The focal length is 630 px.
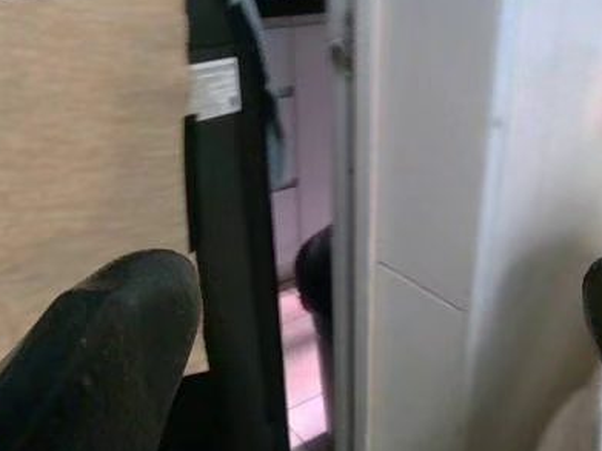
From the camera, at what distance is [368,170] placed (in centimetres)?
56.7

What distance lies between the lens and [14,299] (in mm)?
444

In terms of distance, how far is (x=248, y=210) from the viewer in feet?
1.861

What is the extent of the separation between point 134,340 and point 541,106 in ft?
1.467

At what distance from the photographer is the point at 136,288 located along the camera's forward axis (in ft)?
0.270

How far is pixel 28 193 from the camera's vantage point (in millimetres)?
436

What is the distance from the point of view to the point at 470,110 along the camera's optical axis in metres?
0.453

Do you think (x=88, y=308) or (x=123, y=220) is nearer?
(x=88, y=308)

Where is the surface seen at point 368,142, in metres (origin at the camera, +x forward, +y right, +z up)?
(0.554, 0.060, 0.074)

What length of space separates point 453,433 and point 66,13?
492 millimetres

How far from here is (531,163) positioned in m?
0.484

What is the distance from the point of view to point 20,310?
0.448 meters

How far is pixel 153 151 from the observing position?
19.00 inches

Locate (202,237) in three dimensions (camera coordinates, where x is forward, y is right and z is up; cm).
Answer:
(53.5, -8.3, -1.1)

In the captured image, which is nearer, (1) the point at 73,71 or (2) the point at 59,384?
(2) the point at 59,384

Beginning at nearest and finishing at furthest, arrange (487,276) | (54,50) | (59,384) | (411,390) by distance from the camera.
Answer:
(59,384) < (54,50) < (487,276) < (411,390)

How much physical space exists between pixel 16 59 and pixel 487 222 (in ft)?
1.163

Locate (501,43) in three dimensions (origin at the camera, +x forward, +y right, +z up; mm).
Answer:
(416, 137, 124)

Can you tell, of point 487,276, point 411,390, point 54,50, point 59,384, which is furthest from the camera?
point 411,390

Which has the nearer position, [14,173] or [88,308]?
[88,308]

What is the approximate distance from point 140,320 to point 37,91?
0.394 meters

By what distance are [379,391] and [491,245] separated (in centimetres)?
26.0
